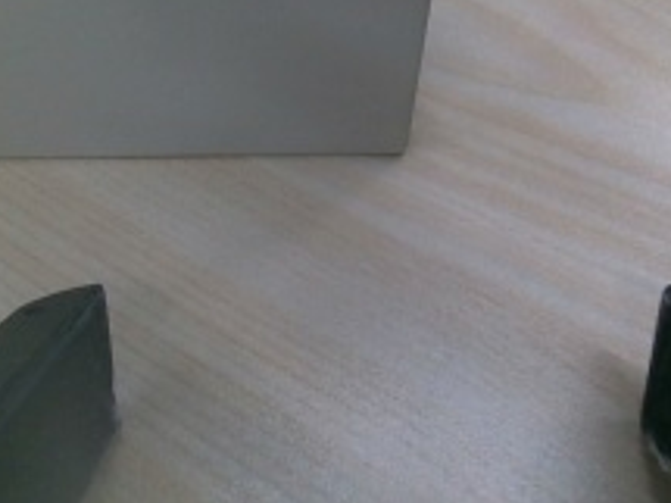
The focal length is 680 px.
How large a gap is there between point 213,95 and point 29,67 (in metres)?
0.033

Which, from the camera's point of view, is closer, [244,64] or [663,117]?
[244,64]

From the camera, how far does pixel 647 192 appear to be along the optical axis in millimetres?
129

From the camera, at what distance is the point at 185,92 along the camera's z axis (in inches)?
4.75

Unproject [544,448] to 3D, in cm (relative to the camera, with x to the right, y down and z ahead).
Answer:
(3.2, 3.0, 10.4)

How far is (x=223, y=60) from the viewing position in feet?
0.382

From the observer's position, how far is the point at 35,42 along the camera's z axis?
0.384 ft

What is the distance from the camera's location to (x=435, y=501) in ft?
0.326

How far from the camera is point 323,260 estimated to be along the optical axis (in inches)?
4.74

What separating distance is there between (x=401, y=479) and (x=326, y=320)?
2.9 centimetres

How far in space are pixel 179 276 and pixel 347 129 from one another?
0.136 feet

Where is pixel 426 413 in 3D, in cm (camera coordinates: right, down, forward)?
(1.4, 2.6, 10.6)

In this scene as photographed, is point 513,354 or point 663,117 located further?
point 663,117

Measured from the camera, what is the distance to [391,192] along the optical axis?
12.8 centimetres

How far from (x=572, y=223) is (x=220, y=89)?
2.67 inches

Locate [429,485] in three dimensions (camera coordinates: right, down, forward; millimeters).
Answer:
(14, 35, 100)

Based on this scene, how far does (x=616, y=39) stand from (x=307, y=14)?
76mm

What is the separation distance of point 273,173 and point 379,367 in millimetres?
43

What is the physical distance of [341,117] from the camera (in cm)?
12.7

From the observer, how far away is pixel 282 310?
11.5 centimetres
